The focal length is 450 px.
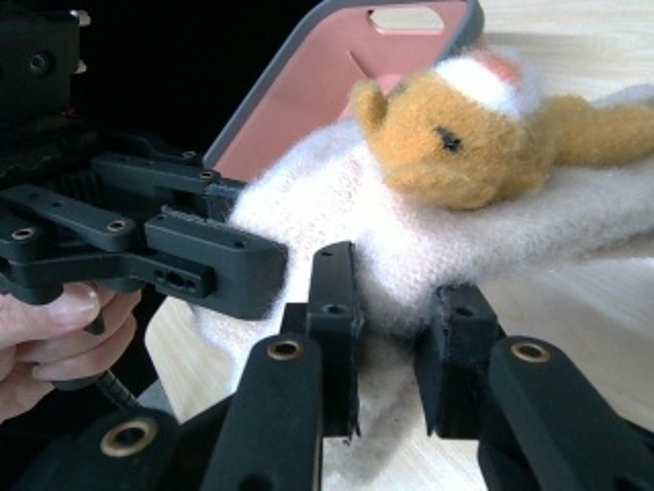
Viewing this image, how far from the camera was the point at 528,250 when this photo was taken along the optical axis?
0.303ft

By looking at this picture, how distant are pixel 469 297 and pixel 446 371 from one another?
1.5 centimetres

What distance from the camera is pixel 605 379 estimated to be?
20.8 cm

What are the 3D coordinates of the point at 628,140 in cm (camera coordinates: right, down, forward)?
(6.7, -2.3, 9.7)

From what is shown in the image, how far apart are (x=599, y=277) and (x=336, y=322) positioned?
0.699 ft

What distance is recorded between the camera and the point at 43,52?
161 mm

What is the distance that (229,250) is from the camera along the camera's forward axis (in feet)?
0.398

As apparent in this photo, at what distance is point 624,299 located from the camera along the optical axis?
0.217 meters

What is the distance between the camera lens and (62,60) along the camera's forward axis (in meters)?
0.169

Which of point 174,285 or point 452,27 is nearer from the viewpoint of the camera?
point 174,285

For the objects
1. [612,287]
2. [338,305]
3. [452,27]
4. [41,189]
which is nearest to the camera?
[338,305]

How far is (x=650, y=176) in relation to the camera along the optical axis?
95mm

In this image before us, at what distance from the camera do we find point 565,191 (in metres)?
0.095

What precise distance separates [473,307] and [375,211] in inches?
1.35

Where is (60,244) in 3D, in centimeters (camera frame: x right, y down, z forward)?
(-7.7, 0.0, 12.9)

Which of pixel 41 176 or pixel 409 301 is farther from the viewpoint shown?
pixel 41 176

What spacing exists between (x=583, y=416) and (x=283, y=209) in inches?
3.50
